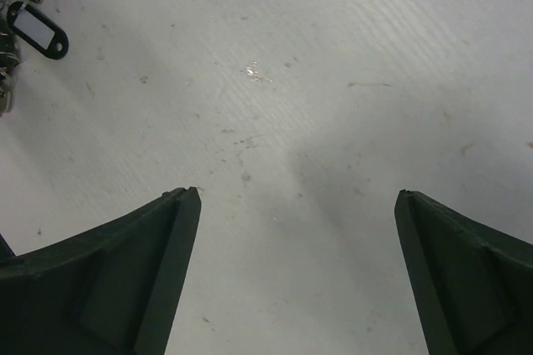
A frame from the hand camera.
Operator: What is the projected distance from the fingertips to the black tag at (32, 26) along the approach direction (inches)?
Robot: 5.6 in.
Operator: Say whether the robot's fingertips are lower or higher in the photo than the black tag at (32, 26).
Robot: Lower.
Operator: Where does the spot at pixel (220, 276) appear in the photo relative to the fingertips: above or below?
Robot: Below.
